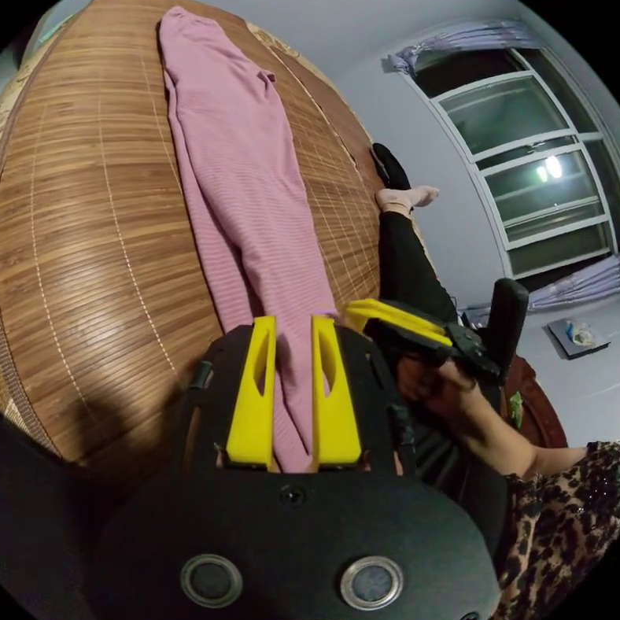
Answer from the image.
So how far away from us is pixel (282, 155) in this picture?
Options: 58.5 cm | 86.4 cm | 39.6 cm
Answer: 39.6 cm
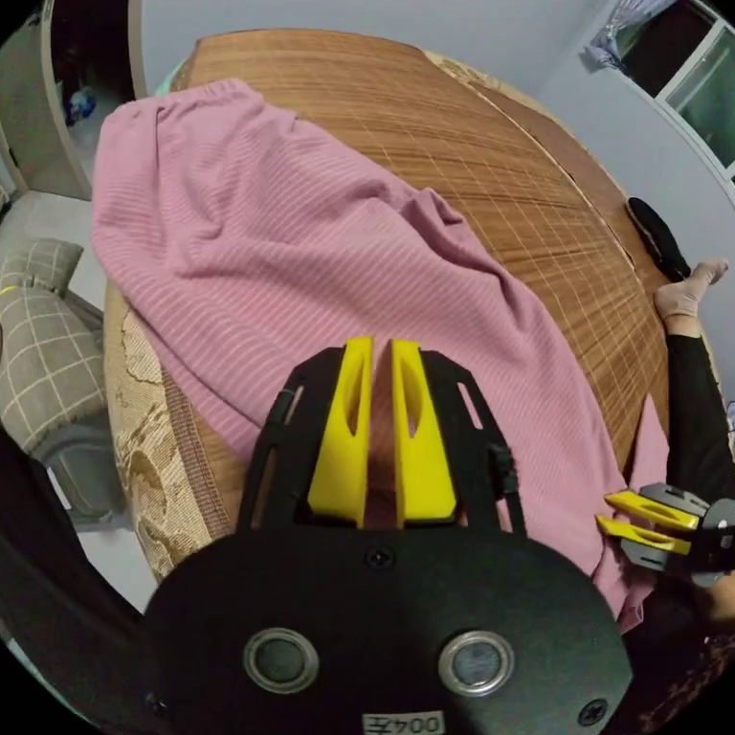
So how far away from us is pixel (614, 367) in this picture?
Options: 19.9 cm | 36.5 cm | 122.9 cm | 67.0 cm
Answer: 36.5 cm
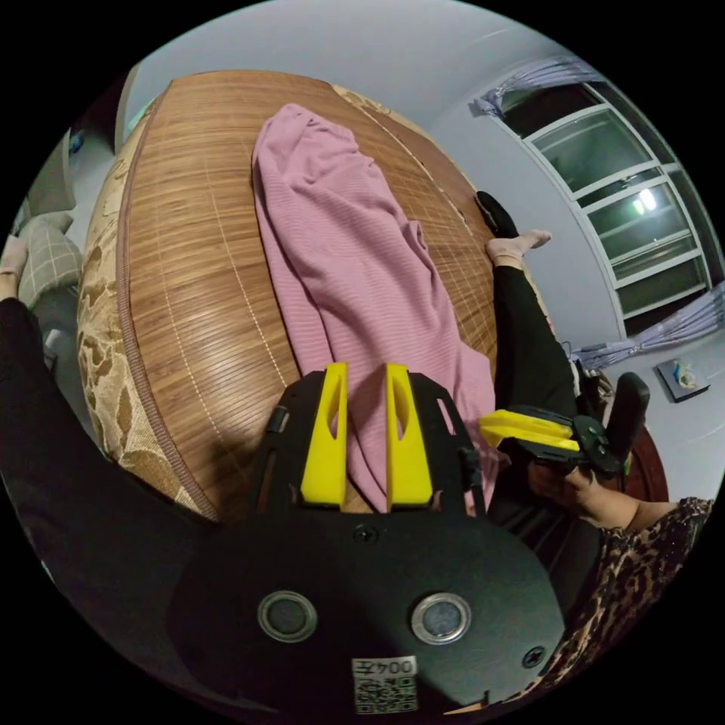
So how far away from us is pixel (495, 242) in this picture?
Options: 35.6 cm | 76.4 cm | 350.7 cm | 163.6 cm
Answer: 76.4 cm
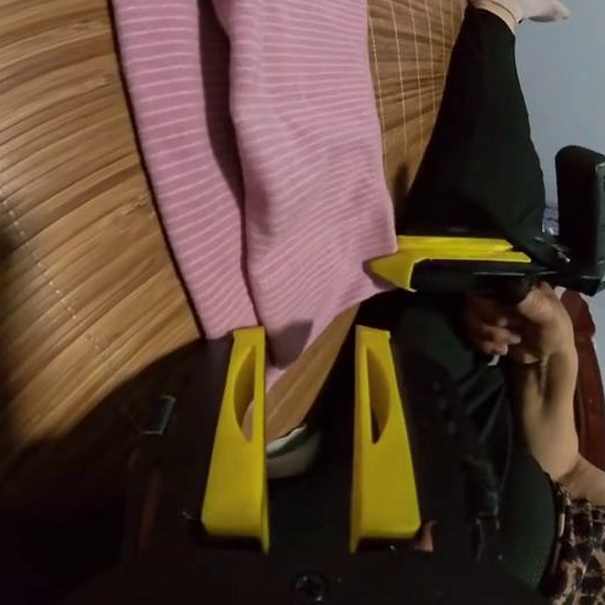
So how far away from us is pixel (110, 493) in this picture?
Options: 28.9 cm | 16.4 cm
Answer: 16.4 cm
